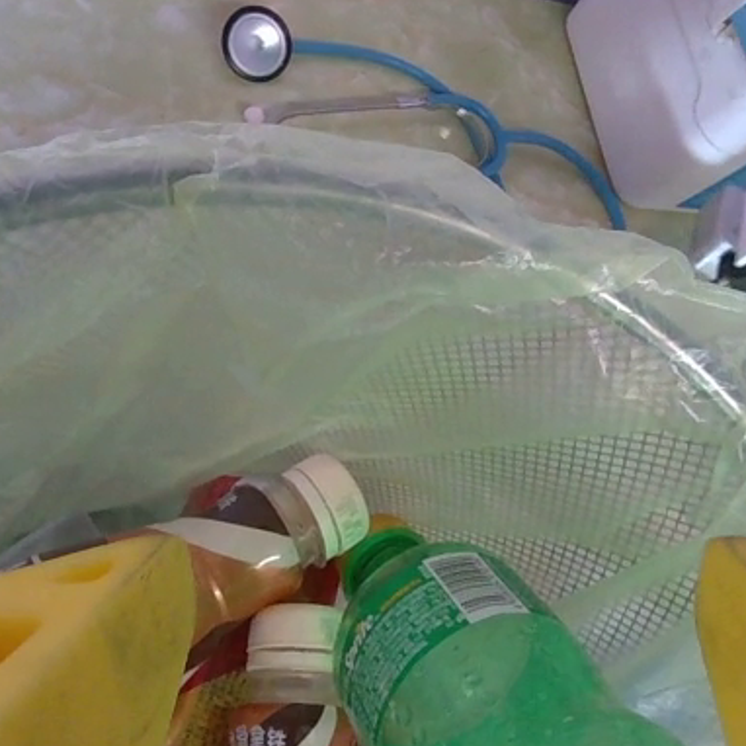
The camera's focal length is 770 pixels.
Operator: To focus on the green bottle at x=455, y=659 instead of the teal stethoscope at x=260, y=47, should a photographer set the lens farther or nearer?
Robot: Nearer
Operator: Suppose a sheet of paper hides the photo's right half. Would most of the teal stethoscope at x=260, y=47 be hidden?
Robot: No
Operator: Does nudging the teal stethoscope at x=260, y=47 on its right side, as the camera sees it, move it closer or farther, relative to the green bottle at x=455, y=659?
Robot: Farther
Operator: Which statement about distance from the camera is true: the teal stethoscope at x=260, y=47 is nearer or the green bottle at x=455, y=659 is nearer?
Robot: The green bottle is nearer
